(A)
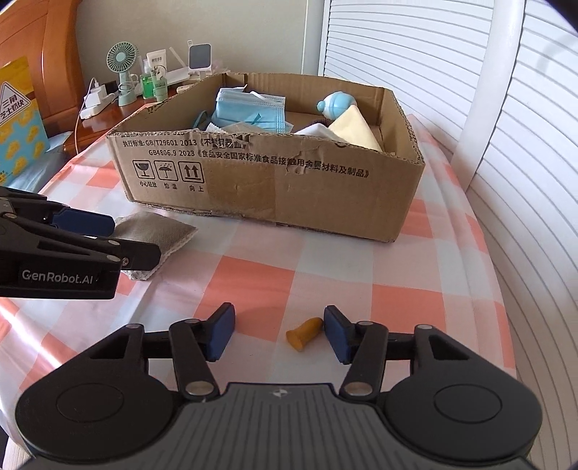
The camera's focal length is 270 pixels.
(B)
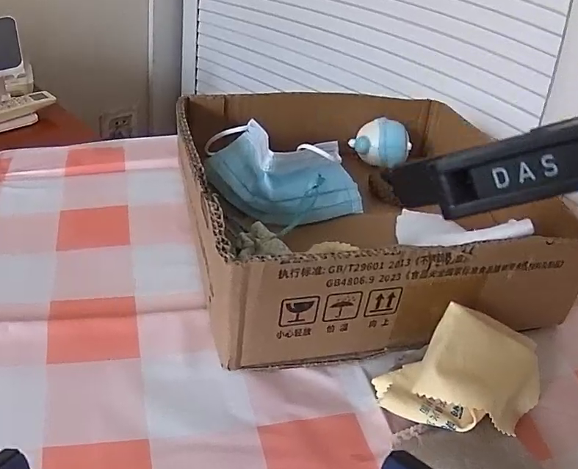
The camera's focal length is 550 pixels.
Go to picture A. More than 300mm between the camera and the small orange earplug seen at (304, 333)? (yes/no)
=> No.
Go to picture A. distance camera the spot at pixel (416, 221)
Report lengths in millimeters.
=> Roughly 225mm.
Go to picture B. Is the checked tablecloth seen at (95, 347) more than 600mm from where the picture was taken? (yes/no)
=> No.
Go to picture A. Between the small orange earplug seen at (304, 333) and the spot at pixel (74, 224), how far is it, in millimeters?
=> Roughly 179mm.
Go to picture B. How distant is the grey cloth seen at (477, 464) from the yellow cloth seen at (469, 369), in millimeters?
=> Roughly 50mm.
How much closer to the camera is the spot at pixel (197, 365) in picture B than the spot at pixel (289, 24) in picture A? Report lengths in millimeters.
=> 428mm.
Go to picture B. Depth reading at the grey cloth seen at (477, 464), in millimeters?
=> Roughly 242mm.
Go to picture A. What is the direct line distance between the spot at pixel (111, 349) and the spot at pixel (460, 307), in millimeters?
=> Roughly 211mm.
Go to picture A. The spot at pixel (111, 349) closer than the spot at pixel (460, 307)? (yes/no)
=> Yes.
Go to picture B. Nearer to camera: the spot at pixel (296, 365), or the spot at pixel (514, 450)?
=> The spot at pixel (514, 450).
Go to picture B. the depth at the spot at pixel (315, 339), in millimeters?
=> Roughly 297mm.
